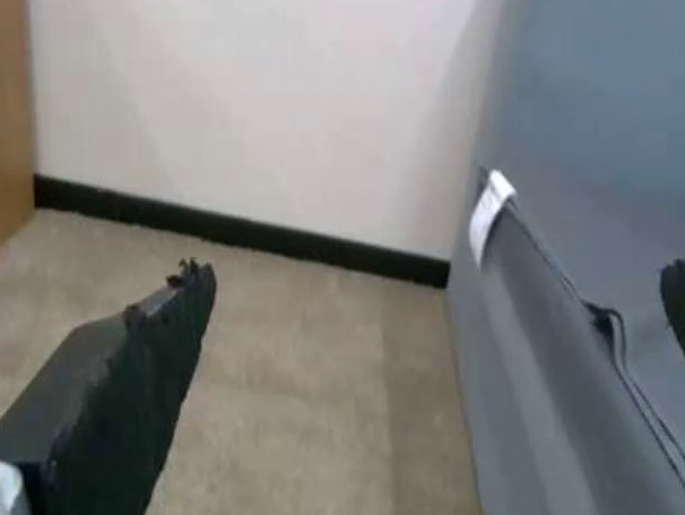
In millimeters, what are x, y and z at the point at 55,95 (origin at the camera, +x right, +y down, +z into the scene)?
(-525, -223, 1078)

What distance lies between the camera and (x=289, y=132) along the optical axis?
3.579 feet

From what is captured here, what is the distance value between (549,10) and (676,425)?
65.4 cm

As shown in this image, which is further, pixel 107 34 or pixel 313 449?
pixel 107 34

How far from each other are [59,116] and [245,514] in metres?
0.73

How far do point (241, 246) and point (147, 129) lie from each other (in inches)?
9.47

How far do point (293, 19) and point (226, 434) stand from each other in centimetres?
57.0

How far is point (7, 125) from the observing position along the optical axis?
3.298ft

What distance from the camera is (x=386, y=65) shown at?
1044 mm

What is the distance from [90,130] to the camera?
3.602 ft

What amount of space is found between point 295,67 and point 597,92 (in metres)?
0.54

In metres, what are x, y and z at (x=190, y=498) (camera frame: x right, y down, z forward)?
(-0.182, 0.219, 0.676)

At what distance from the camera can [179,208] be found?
3.739ft

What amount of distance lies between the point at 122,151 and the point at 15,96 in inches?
7.08

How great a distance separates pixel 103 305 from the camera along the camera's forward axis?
3.070 feet

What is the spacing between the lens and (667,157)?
889 millimetres

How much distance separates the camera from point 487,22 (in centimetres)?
101.2

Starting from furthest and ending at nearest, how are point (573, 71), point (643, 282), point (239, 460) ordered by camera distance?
point (573, 71) → point (239, 460) → point (643, 282)

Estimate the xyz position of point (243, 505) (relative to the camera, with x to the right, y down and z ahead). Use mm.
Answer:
(-119, 229, 680)

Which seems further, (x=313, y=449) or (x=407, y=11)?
(x=407, y=11)

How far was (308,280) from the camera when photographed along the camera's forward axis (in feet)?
3.62

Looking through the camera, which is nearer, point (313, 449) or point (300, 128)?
point (313, 449)

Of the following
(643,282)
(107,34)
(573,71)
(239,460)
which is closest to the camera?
(643,282)
